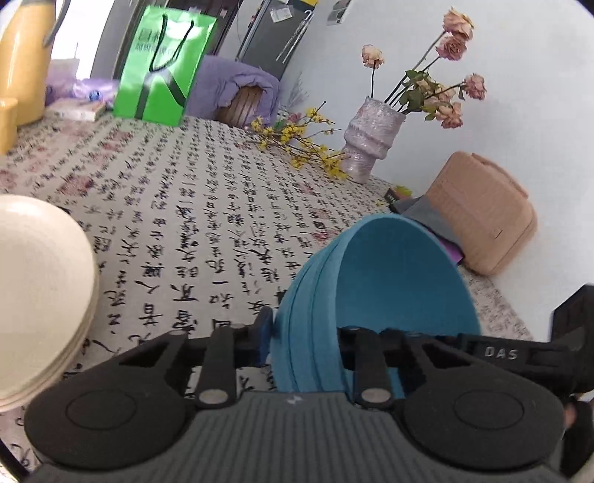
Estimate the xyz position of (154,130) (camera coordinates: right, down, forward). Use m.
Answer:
(-0.307, -0.254, 0.509)

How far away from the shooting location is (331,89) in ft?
5.76

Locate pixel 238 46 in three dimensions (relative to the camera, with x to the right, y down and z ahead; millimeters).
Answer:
(-981, -3419, 3751)

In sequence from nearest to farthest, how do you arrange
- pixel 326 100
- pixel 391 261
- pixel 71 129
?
pixel 391 261 → pixel 71 129 → pixel 326 100

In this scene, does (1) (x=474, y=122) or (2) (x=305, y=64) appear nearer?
(1) (x=474, y=122)

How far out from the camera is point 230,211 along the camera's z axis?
37.5 centimetres

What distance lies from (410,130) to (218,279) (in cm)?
112.0

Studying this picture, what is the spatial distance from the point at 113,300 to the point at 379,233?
0.22 m

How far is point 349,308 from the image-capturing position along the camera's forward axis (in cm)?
21.0

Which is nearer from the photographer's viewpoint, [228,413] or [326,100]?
[228,413]

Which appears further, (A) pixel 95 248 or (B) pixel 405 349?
(A) pixel 95 248

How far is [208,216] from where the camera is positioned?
34.5cm

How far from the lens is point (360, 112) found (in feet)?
2.32

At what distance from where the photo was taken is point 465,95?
792 mm

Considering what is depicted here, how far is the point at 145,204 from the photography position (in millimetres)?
308

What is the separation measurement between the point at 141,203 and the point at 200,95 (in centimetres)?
103.2

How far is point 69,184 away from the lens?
26.4cm

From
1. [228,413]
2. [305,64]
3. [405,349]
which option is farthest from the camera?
[305,64]

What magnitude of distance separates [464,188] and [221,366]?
2.555 ft

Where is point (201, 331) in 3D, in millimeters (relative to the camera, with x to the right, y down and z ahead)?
(-78, 69, 212)

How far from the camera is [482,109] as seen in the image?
0.73 m

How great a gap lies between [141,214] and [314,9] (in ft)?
11.03
